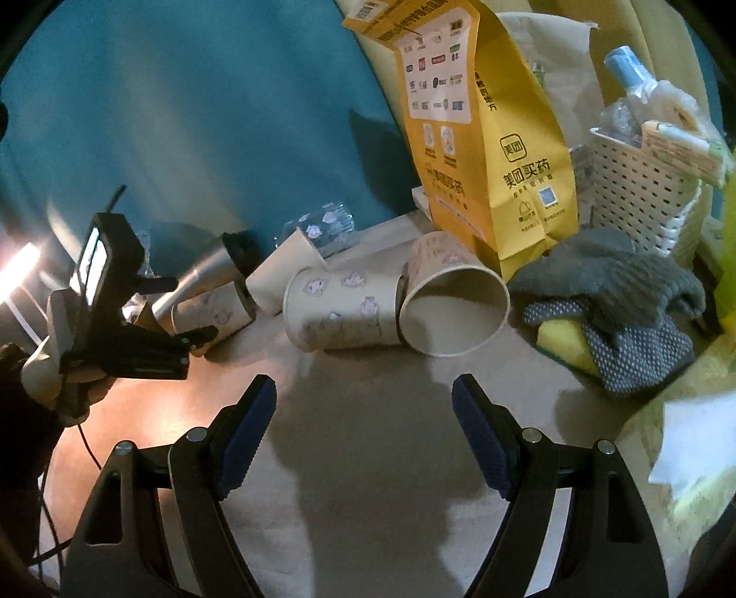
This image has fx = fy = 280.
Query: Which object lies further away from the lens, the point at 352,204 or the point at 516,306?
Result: point at 352,204
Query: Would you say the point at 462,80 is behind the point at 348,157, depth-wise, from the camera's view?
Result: no
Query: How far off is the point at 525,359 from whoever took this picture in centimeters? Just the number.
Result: 16.9
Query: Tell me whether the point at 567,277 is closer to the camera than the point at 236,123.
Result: yes
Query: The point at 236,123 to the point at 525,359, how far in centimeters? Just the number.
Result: 39.9
